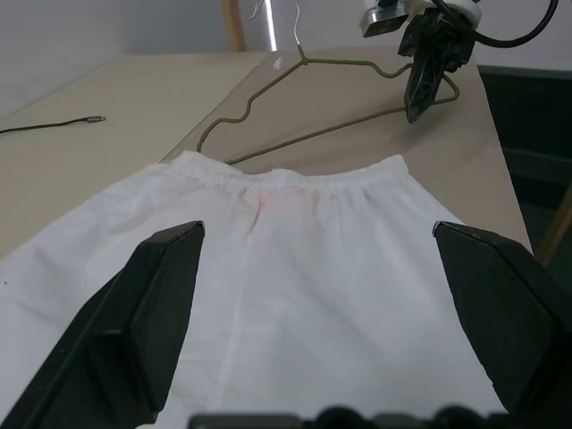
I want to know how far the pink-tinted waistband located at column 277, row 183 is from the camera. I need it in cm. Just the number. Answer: 36.4
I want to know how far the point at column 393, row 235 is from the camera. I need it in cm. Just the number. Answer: 28.3
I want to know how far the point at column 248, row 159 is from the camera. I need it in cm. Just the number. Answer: 41.3
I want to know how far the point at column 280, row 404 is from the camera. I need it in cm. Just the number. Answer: 19.7
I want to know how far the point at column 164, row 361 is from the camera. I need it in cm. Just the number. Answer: 7.3
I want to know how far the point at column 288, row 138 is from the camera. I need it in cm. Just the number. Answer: 44.2
